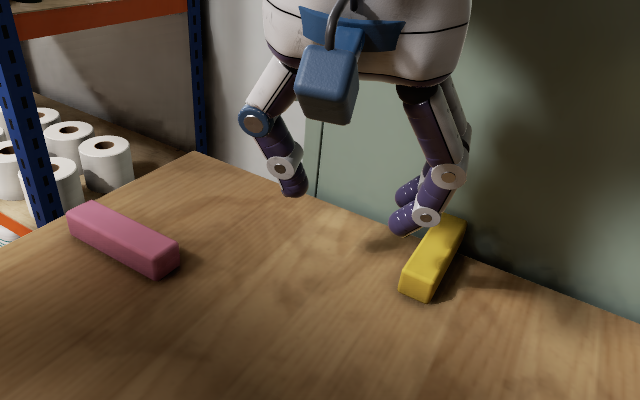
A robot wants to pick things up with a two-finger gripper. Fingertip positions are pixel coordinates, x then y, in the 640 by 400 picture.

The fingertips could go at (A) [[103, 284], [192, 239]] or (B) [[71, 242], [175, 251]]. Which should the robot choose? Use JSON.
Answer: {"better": "A", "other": "finger_hits_object"}

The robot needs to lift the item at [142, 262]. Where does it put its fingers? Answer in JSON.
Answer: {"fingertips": [[98, 282], [145, 217]]}

